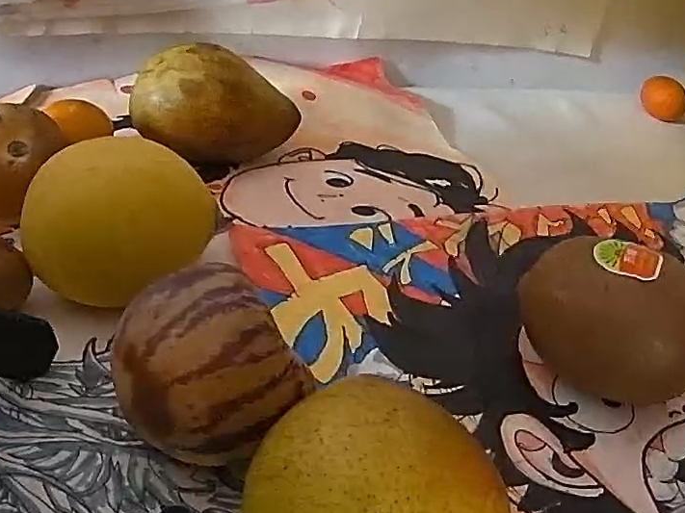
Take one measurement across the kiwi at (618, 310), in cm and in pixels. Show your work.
True span ≈ 4.8 cm
Edges: (591, 393), (640, 245)
Span in the image = √((640 − 591)² + (393 − 245)²) = 156 px
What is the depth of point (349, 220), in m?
0.286
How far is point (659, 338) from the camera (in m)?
0.197
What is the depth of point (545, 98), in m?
0.439
